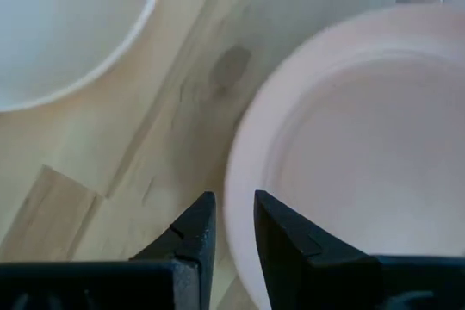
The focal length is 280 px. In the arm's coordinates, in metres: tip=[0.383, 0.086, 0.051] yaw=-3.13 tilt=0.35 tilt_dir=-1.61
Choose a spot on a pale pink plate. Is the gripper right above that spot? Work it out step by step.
Pale pink plate: at (356, 145)
Spot straight below the gripper: (224, 185)
Gap right in the image ≈ 0.079 m
Gap up in the image ≈ 0.024 m
Image right, in the arm's axes = (cos(yaw), sin(yaw)) = (cos(-3.13), sin(-3.13)) = (-1.000, -0.012)
Image up, in the arm's axes = (-sin(yaw), cos(yaw)) = (0.012, -1.000)
Move = gap right * image right + gap up * image up = 0.079 * (-1.000, -0.012) + 0.024 * (0.012, -1.000) = (-0.079, -0.025) m
Goal = tip + move = (0.383, 0.086) + (-0.079, -0.025) = (0.304, 0.061) m
Length of the move = sqrt((-0.079)^2 + (-0.025)^2) = 0.083 m
Lined up (within 0.02 m)? 0.083 >= 0.02, so no
